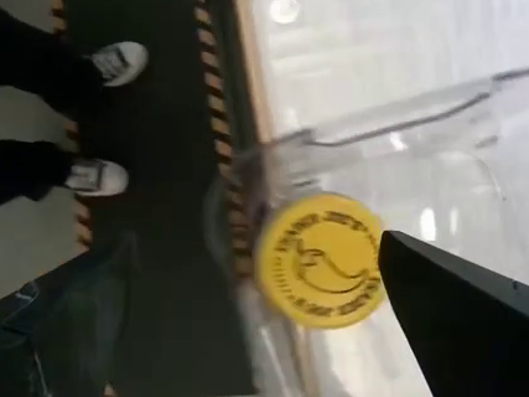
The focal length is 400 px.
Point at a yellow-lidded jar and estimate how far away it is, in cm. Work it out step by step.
Location: (319, 261)
Edges: (316, 194), (322, 329)
Apparent size = sqrt((322 - 316)**2 + (329 - 194)**2) = 135 px
Physical size ~ 5.0 cm
Depth = focal length * physical size / apparent size = 400 * 5.0 / 135 = 14.8 cm
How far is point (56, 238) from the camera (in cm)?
120.7
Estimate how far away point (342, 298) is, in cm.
14.6
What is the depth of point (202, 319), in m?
1.123
